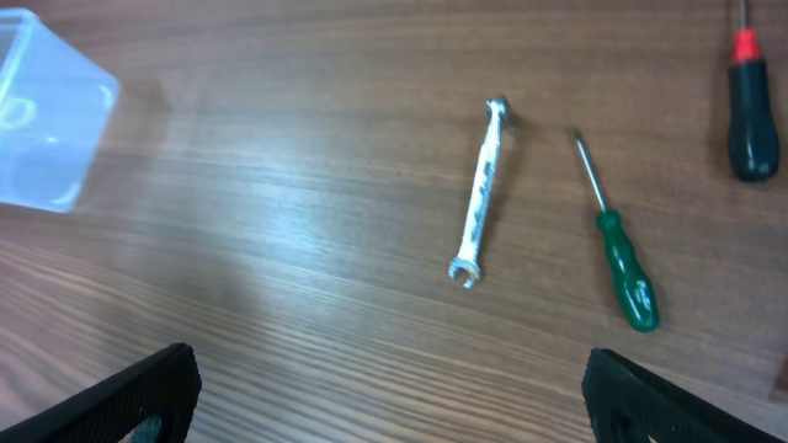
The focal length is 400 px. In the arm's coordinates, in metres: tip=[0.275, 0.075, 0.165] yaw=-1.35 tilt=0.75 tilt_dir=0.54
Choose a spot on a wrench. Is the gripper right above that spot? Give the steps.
Wrench: at (463, 263)
Where the gripper would land: (469, 345)
Gap right in the image ≈ -0.002 m
Gap up in the image ≈ 0.053 m
Image right, in the arm's axes = (cos(yaw), sin(yaw)) = (cos(-1.35), sin(-1.35)) = (0.219, -0.976)
Image up, in the arm's axes = (-sin(yaw), cos(yaw)) = (0.976, 0.219)
Move = gap right × image right + gap up × image up = -0.002 × (0.219, -0.976) + 0.053 × (0.976, 0.219) = (0.051, 0.014) m
Goal = tip + move = (0.275, 0.075) + (0.051, 0.014) = (0.326, 0.089) m
Length of the move = √(0.051² + 0.014²) = 0.053 m
Lined up (within 0.02 m)? 0.053 ≥ 0.02, so no
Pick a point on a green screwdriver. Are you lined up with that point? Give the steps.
Green screwdriver: at (633, 287)
Where the gripper would land: (469, 345)
Gap right in the image ≈ 0.096 m
Gap up in the image ≈ 0.033 m
Image right, in the arm's axes = (cos(yaw), sin(yaw)) = (cos(-1.35), sin(-1.35)) = (0.219, -0.976)
Image up, in the arm's axes = (-sin(yaw), cos(yaw)) = (0.976, 0.219)
Move = gap right × image right + gap up × image up = 0.096 × (0.219, -0.976) + 0.033 × (0.976, 0.219) = (0.053, -0.086) m
Goal = tip + move = (0.275, 0.075) + (0.053, -0.086) = (0.328, -0.011) m
Length of the move = √(0.053² + (-0.086)²) = 0.101 m
Lined up (within 0.02 m)? 0.101 ≥ 0.02, so no
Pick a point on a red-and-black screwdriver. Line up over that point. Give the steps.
Red-and-black screwdriver: at (754, 143)
Where the gripper would land: (469, 345)
Gap right in the image ≈ 0.169 m
Gap up in the image ≈ 0.113 m
Image right, in the arm's axes = (cos(yaw), sin(yaw)) = (cos(-1.35), sin(-1.35)) = (0.219, -0.976)
Image up, in the arm's axes = (-sin(yaw), cos(yaw)) = (0.976, 0.219)
Move = gap right × image right + gap up × image up = 0.169 × (0.219, -0.976) + 0.113 × (0.976, 0.219) = (0.147, -0.140) m
Goal = tip + move = (0.275, 0.075) + (0.147, -0.140) = (0.422, -0.065) m
Length of the move = √(0.147² + (-0.140)²) = 0.203 m
Lined up already (within 0.02 m)? 0.203 ≥ 0.02, so no
